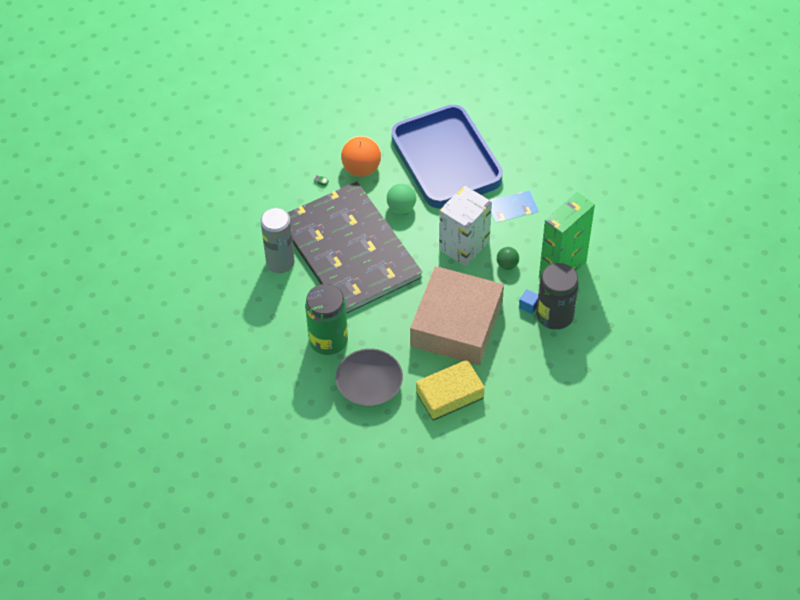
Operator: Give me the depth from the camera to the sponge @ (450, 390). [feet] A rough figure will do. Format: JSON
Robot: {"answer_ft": 9}
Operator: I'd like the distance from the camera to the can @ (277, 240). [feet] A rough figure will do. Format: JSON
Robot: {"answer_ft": 9}
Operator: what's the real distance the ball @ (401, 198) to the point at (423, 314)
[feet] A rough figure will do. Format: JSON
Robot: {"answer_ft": 1}
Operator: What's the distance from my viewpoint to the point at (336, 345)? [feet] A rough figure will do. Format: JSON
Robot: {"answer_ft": 9}
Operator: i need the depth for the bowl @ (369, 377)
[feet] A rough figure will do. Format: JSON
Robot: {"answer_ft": 9}
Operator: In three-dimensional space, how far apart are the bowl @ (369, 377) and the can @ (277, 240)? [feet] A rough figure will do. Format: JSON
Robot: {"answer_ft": 1}
